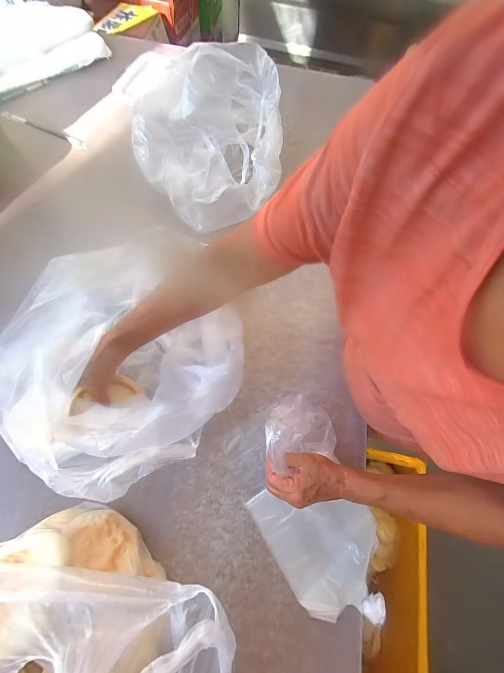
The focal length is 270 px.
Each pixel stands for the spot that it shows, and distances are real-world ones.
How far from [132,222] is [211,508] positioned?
71.2cm

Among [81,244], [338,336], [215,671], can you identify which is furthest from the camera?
[81,244]

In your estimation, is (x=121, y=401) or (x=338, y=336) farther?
(x=338, y=336)

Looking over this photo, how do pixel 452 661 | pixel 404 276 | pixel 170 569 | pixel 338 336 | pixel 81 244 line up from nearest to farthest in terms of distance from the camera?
pixel 404 276, pixel 170 569, pixel 338 336, pixel 81 244, pixel 452 661

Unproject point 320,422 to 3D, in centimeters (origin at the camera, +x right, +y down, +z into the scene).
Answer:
(12.2, 15.7, 47.0)

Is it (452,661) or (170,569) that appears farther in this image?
(452,661)

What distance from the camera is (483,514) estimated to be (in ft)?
0.95

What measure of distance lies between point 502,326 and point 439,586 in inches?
86.22

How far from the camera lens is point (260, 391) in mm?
487

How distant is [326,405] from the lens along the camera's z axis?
48.5 cm

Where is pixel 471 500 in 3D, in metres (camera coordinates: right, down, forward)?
(0.252, 0.190, 0.300)

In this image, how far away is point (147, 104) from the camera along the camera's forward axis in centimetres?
58.6

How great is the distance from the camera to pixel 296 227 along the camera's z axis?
0.26 metres

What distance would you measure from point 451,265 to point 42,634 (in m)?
0.48

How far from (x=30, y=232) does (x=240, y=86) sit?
56.9 centimetres

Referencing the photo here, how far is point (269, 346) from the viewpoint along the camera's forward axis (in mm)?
517

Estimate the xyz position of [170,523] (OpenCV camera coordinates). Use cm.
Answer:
(-12.8, 29.7, 40.6)

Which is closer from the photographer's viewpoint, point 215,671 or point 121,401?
point 215,671

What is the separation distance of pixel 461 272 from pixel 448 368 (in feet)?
0.27

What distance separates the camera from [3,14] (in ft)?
2.77

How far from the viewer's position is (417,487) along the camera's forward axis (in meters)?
0.33

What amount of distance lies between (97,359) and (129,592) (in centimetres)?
26.4

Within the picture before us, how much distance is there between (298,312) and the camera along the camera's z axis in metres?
0.55
